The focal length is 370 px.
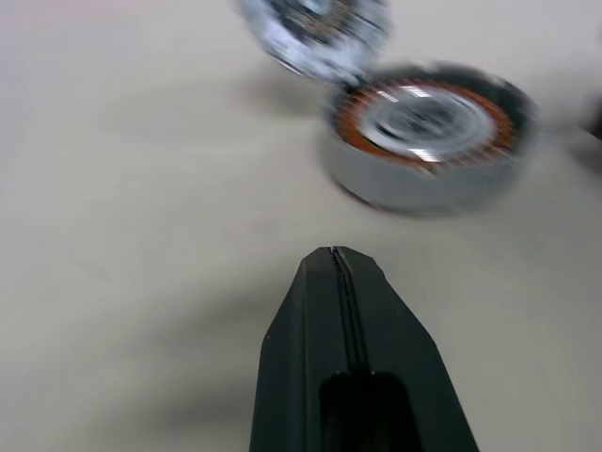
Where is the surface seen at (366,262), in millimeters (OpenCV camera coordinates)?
(15, 8, 85)

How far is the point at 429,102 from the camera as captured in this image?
179 mm

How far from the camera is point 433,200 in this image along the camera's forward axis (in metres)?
0.149

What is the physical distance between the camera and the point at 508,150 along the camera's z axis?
149 millimetres

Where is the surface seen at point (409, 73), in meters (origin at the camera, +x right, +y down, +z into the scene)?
(0.058, -0.082, 0.195)

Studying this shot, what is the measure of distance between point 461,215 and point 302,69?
0.330 ft

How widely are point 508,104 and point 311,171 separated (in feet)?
0.321

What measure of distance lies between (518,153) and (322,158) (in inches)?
3.51

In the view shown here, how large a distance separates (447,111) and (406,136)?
2.9cm

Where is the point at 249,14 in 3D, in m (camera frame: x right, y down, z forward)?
(-0.023, -0.097, 0.166)

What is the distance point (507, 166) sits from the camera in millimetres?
145

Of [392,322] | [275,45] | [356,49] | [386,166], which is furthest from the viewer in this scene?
[356,49]

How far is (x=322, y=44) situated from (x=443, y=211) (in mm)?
103

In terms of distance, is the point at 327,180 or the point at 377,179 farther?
the point at 327,180

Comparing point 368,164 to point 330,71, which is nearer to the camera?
point 368,164

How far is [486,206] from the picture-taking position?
6.32 inches

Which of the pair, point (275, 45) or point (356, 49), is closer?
point (275, 45)

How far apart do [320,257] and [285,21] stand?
0.141 m

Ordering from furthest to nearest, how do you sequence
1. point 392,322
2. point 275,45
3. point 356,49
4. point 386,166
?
point 356,49, point 275,45, point 386,166, point 392,322

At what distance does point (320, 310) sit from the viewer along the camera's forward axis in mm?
68

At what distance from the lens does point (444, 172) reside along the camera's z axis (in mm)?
139

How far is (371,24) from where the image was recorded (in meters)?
0.202

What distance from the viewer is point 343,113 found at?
181 mm
